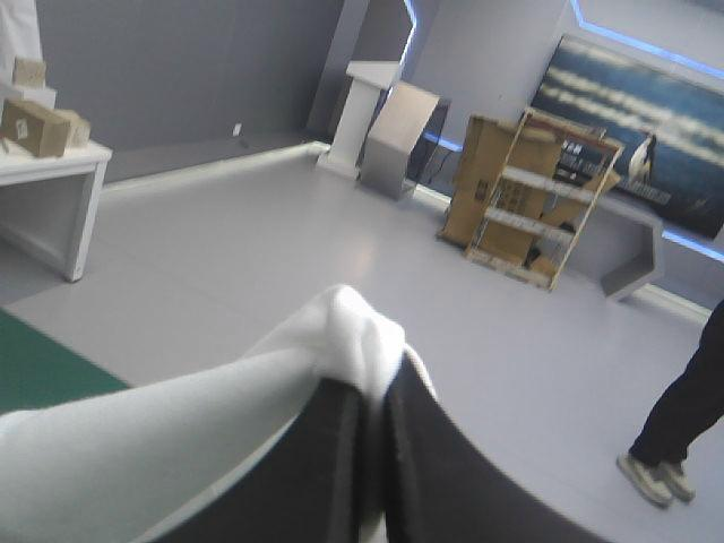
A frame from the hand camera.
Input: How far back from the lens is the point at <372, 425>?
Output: around 0.102 m
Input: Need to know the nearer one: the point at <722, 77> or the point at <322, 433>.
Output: the point at <322, 433>
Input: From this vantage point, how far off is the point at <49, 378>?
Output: around 0.852 m
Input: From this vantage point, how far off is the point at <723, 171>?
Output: around 4.616 m
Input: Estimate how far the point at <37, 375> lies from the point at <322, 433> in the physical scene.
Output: around 0.919 m
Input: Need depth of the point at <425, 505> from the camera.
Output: around 0.066 m
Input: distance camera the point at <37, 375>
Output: around 0.850 m
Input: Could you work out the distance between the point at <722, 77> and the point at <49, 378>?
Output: around 5.130 m
